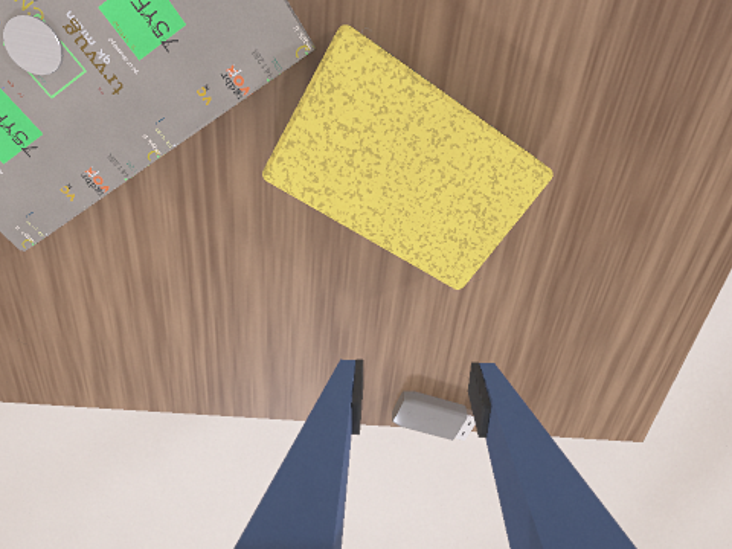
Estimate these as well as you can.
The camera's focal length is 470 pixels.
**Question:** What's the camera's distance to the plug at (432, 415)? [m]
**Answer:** 0.282 m

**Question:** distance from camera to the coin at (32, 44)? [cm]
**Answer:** 19.0 cm

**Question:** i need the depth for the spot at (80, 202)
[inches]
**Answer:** 8.7 in

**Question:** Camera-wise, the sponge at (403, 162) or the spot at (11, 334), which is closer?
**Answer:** the sponge at (403, 162)

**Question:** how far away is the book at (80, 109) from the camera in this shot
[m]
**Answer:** 0.203 m

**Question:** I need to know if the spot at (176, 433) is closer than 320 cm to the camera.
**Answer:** yes

